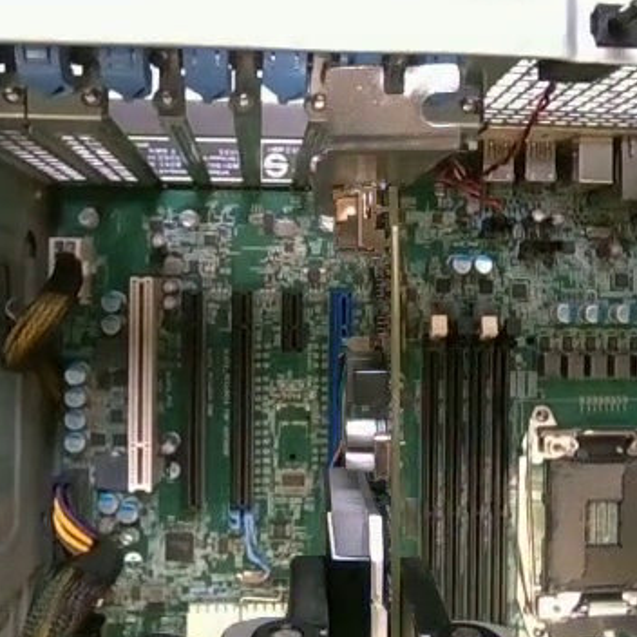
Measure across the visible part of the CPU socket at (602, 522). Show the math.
Physical size ≈ 8.0 cm
Edge pixels: (602, 429), (602, 617)
Size in the image = 617 - 429 = 188 px
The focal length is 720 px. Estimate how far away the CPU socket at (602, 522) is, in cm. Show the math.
Distance = focal length × physical size / size in the image = 720 × 8.0 / 188 = 30.6 cm
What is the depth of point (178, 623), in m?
0.296
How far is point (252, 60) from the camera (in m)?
0.185
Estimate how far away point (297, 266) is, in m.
0.303
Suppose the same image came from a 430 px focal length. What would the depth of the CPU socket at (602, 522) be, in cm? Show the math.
Distance = focal length × physical size / size in the image = 430 × 8.0 / 188 = 18.3 cm
